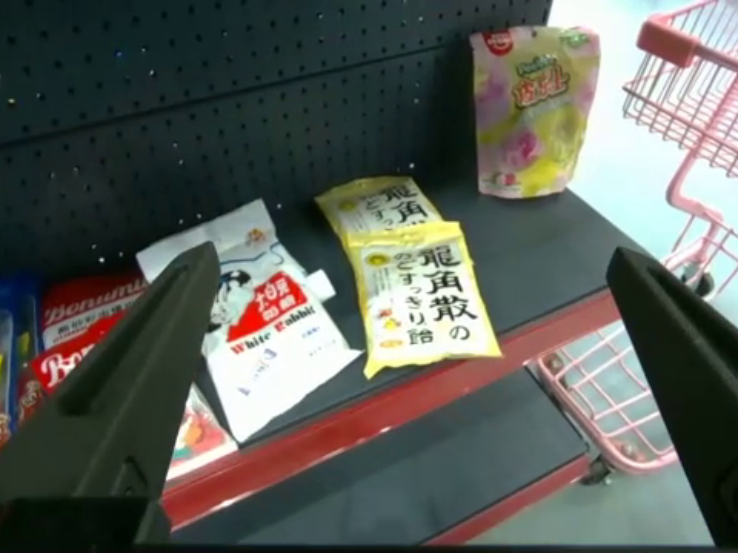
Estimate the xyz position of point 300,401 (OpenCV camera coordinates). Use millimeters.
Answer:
(-60, 112, 446)

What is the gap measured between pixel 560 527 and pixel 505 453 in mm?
181

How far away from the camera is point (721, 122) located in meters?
0.51

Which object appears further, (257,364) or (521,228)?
(521,228)

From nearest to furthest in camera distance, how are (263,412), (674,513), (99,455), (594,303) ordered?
(99,455) < (263,412) < (594,303) < (674,513)

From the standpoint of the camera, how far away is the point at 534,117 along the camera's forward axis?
60.2cm

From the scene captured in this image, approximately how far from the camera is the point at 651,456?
893 mm

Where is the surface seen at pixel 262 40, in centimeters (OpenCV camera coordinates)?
(-10.4, -23.0, 49.7)

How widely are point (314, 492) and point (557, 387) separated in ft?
1.44

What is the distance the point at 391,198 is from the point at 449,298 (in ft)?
0.57

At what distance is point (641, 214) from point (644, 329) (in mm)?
1653

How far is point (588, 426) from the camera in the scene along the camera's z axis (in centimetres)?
81.5

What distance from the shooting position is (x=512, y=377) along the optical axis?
90.1 centimetres

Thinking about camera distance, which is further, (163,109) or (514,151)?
(514,151)

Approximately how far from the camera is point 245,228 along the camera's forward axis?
1.753 ft

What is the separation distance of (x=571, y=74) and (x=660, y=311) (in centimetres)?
58.4

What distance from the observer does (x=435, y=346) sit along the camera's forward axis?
0.47 meters

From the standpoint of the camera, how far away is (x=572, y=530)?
0.85m

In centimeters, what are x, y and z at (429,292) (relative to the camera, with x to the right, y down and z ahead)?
(6.3, 1.7, 51.2)

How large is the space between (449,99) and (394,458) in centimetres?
54.9

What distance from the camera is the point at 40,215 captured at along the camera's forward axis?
509mm

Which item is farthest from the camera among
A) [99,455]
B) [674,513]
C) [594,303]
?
[674,513]

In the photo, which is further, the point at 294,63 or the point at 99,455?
the point at 294,63
